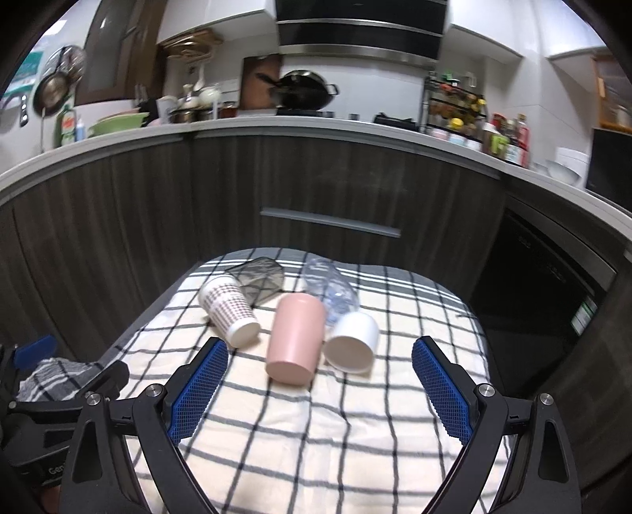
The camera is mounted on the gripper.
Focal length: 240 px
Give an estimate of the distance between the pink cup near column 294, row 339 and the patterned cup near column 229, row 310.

Approximately 102 millimeters.

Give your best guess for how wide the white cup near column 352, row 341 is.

Close to 60 millimeters.

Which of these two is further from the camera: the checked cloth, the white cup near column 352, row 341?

The white cup, by depth.

